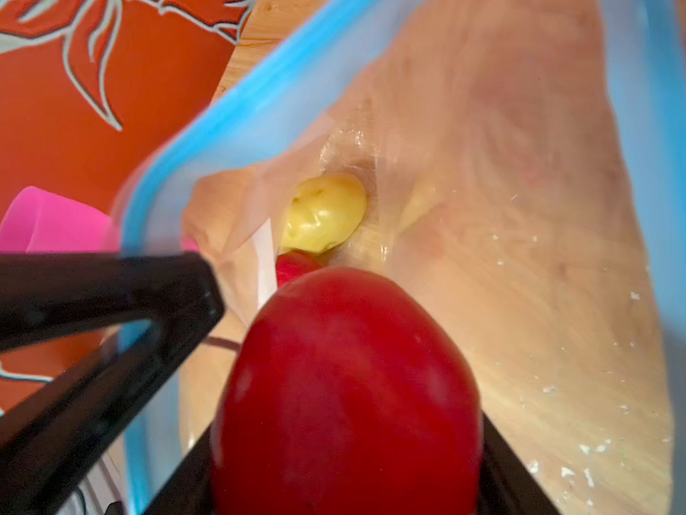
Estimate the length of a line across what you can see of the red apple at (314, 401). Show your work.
Physical span ~ 4.9 cm
Edge pixels: (220, 401), (479, 401)
Span in the image = 479 - 220 = 259 px
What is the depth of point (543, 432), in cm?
23.5
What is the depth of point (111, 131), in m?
0.49
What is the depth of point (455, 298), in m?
0.28
